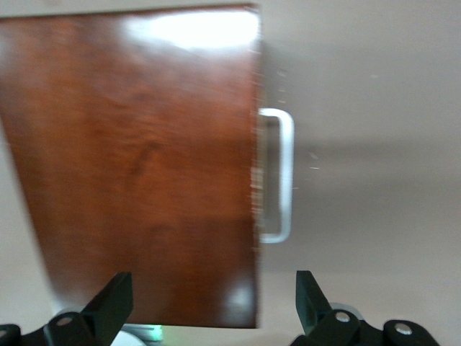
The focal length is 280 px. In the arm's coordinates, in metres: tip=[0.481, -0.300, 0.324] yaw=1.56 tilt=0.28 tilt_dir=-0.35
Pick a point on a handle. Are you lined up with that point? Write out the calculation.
Handle: pixel (282, 176)
Spot straight below the gripper: (233, 196)
Gap right in the picture: about 0.065 m
Gap up in the picture: about -0.056 m (measured in the arm's xy plane; from this camera angle, the point appears above the landing spot)
Picture right, in the arm's axes = (cos(yaw), sin(yaw)) = (cos(1.56), sin(1.56)) = (0.011, 1.000)
Picture up, in the arm's axes = (-sin(yaw), cos(yaw)) = (-1.000, 0.011)
Move = gap right * picture right + gap up * picture up = 0.065 * (0.011, 1.000) + (-0.056) * (-1.000, 0.011) = (0.057, 0.064) m
New position = tip + move = (0.481, -0.300) + (0.057, 0.064) = (0.538, -0.236) m
Distance to move = sqrt(0.057^2 + 0.064^2) = 0.086 m
Lined up (within 0.02 m)? 0.086 >= 0.02, so no
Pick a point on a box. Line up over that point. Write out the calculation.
Box: pixel (144, 166)
Spot straight below the gripper: (233, 196)
Gap right in the picture: about -0.088 m
Gap up in the picture: about 0.030 m
Picture right, in the arm's axes = (cos(yaw), sin(yaw)) = (cos(1.56), sin(1.56)) = (0.011, 1.000)
Picture up, in the arm's axes = (-sin(yaw), cos(yaw)) = (-1.000, 0.011)
Move = gap right * picture right + gap up * picture up = -0.088 * (0.011, 1.000) + 0.030 * (-1.000, 0.011) = (-0.031, -0.088) m
New position = tip + move = (0.481, -0.300) + (-0.031, -0.088) = (0.450, -0.388) m
Distance to move = sqrt((-0.031)^2 + (-0.088)^2) = 0.093 m
Lined up to begin with (within 0.02 m)? 0.093 >= 0.02, so no
